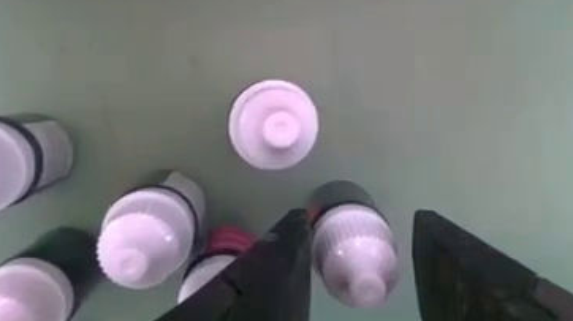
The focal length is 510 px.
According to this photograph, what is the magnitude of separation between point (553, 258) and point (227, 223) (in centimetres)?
9.5

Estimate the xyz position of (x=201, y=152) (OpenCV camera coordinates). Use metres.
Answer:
(-0.022, -0.002, 0.133)

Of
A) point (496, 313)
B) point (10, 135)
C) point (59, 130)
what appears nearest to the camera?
point (496, 313)

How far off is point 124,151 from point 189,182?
18 mm

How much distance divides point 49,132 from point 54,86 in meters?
0.02

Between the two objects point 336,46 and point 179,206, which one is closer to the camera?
point 179,206

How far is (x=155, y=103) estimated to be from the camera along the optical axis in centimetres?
13.1

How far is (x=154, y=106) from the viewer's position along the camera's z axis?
13.1 centimetres

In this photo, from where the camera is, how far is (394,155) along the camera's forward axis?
138 millimetres

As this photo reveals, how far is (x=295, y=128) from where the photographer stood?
0.306 feet

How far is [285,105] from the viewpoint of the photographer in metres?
0.09

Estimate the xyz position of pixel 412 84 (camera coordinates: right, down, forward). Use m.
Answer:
(0.034, -0.020, 0.136)

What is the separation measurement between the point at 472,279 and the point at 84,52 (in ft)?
0.34

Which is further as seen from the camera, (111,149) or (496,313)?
(111,149)

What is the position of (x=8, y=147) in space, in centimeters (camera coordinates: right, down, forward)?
(-5.1, -0.2, 9.7)

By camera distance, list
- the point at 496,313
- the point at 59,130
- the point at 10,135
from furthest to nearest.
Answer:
the point at 59,130
the point at 10,135
the point at 496,313

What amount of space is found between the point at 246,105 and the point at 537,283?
2.21 inches

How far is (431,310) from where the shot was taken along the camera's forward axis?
9.2 cm

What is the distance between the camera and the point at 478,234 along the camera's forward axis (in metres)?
0.14

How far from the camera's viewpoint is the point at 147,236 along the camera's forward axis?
0.09 meters

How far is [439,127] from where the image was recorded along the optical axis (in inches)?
5.45

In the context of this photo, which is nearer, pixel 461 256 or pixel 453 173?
pixel 461 256

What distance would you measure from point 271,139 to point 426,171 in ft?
0.20
